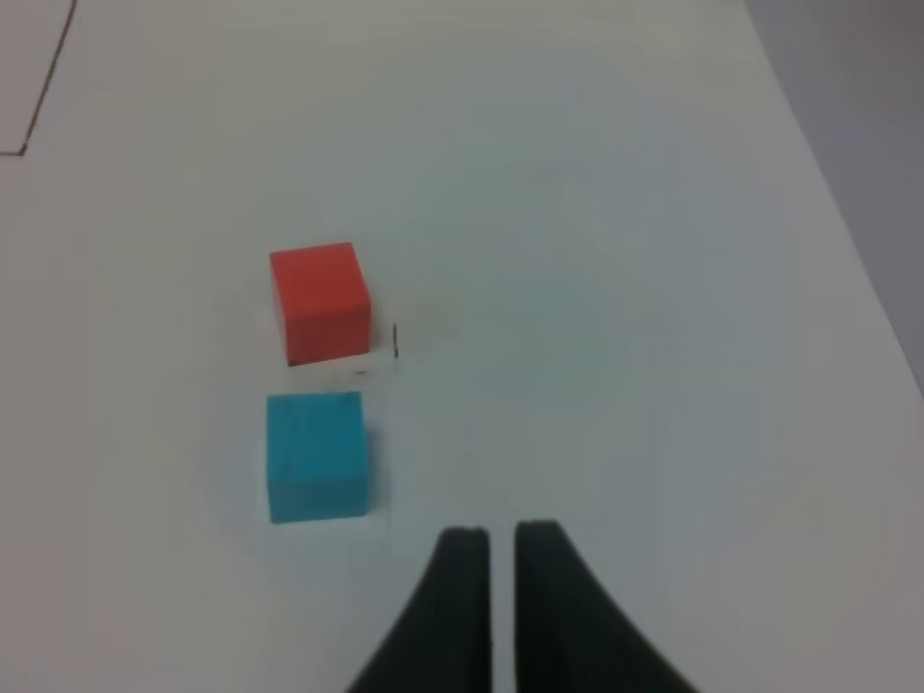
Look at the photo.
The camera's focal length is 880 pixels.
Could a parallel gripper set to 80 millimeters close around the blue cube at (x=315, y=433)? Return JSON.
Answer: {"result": true}
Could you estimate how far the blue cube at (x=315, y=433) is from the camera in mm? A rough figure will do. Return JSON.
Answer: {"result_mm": 364}
